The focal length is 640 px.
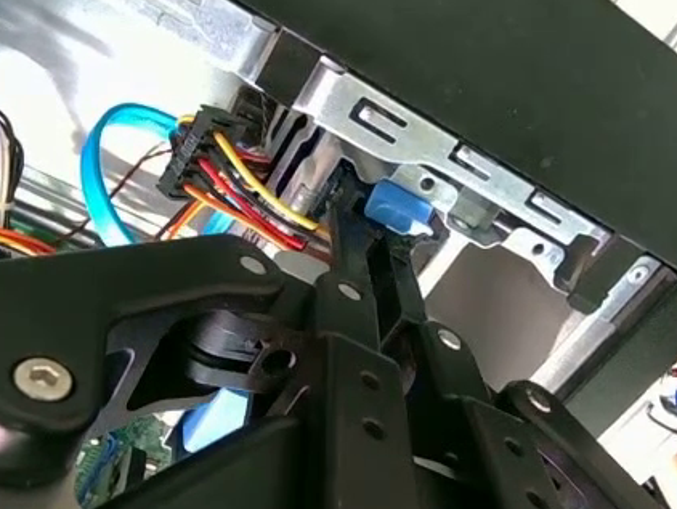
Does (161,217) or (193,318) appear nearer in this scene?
(193,318)

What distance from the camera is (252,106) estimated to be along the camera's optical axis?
0.866ft

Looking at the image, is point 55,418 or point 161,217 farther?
point 161,217

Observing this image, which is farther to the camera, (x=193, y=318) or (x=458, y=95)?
(x=458, y=95)

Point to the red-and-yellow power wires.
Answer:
[252,193]

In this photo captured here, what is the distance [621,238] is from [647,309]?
2.2cm

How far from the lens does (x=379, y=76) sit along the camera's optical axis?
0.127 m

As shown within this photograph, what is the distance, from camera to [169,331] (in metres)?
0.106

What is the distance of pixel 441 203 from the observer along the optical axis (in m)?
0.159

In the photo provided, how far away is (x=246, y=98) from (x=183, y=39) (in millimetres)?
145

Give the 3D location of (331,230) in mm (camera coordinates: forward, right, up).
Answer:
(156, -2, 6)

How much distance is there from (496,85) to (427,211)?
0.037 metres

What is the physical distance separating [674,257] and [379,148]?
0.077 meters

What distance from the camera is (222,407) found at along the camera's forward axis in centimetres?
17.7

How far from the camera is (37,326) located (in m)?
0.074

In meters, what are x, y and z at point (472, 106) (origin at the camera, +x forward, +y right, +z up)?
(0.132, 0.027, 0.030)

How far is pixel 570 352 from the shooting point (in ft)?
0.570

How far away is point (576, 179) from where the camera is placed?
5.61 inches
